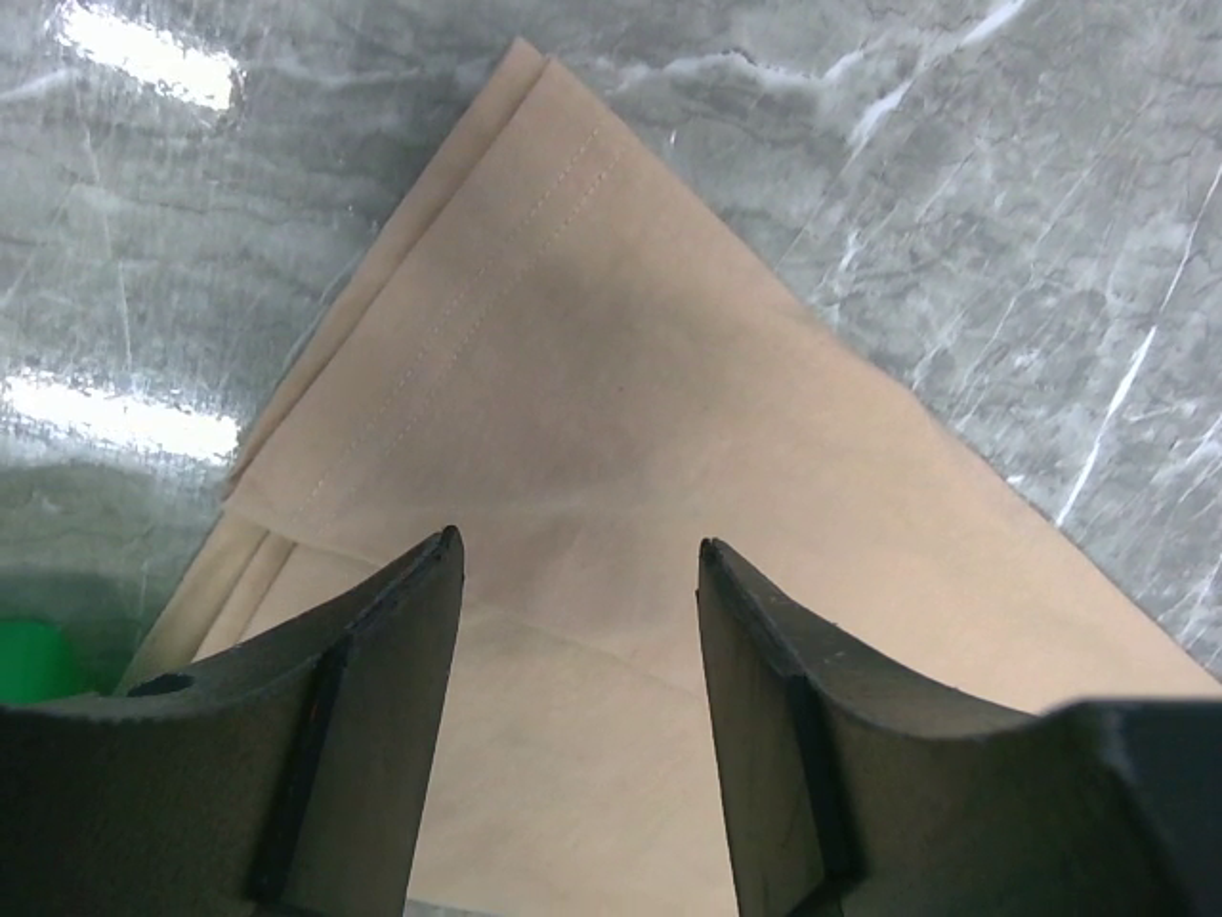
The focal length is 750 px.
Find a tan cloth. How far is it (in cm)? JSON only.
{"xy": [558, 367], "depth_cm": 18.5}
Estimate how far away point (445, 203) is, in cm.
16.2
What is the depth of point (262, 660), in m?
0.084
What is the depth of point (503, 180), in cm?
16.3
